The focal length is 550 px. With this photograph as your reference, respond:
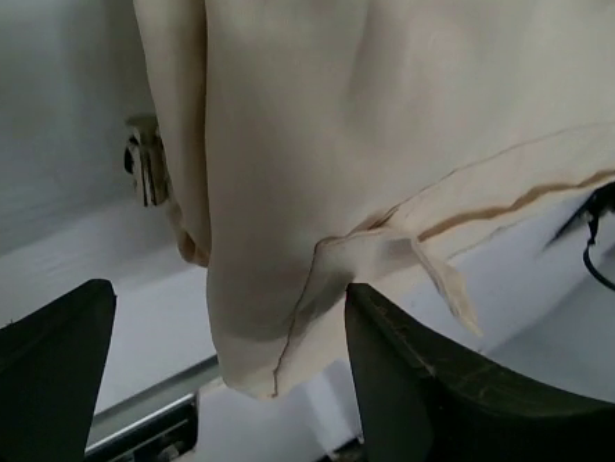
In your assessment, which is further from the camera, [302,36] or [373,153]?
[373,153]

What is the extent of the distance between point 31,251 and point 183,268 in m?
0.068

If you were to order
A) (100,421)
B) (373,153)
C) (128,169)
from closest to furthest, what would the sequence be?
(373,153) < (128,169) < (100,421)

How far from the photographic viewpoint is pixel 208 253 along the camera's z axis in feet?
0.496

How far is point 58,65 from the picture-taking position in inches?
4.60

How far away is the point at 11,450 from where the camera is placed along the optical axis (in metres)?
0.083

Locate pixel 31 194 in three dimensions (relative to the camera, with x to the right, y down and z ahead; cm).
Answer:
(-7.4, -1.0, 13.9)

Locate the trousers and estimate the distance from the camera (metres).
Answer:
(394,104), 0.122 metres

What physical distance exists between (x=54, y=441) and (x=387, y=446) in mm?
65

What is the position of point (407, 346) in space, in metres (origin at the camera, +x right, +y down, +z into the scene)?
(0.018, 0.020, 0.099)

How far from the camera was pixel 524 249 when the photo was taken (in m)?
0.542

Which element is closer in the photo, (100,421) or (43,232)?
(43,232)

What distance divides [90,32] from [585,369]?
1.186 m

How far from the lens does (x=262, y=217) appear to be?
0.416 ft

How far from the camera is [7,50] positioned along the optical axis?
10.7cm

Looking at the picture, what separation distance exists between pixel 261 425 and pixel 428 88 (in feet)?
1.375

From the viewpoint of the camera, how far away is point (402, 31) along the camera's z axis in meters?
0.114

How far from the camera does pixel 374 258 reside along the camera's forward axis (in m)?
0.155
